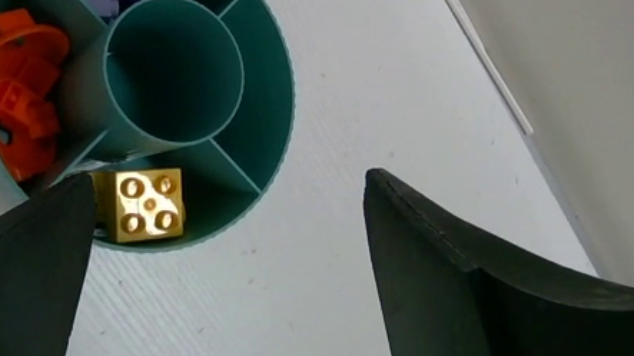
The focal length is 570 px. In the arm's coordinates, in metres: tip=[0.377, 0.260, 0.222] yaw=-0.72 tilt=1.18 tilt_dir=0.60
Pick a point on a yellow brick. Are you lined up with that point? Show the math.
Yellow brick: at (142, 203)
Spot straight below the gripper: (58, 218)
Error right in the picture: about 0.018 m
Error up in the picture: about 0.004 m
Picture right, in the arm's axes = (cos(yaw), sin(yaw)) = (cos(-0.72), sin(-0.72)) = (0.752, -0.659)
Picture up, in the arm's axes = (-sin(yaw), cos(yaw)) = (0.659, 0.752)
Move = error right * picture right + error up * picture up = 0.018 * (0.752, -0.659) + 0.004 * (0.659, 0.752) = (0.016, -0.009) m
Goal = tip + move = (0.377, 0.260) + (0.016, -0.009) = (0.393, 0.251) m
Distance to move = sqrt(0.016^2 + (-0.009)^2) = 0.018 m
Lined up (within 0.02 m)? 0.018 < 0.02, so yes
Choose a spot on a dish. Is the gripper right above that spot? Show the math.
Dish: at (289, 102)
Spot straight below the gripper: (58, 218)
Error right in the picture: about 0.089 m
Error up in the picture: about 0.056 m
Picture right, in the arm's axes = (cos(yaw), sin(yaw)) = (cos(-0.72), sin(-0.72)) = (0.752, -0.659)
Picture up, in the arm's axes = (-sin(yaw), cos(yaw)) = (0.659, 0.752)
Move = error right * picture right + error up * picture up = 0.089 * (0.752, -0.659) + 0.056 * (0.659, 0.752) = (0.104, -0.017) m
Goal = tip + move = (0.377, 0.260) + (0.104, -0.017) = (0.481, 0.243) m
Distance to move = sqrt(0.104^2 + (-0.017)^2) = 0.105 m
Lined up (within 0.02 m)? 0.105 >= 0.02, so no
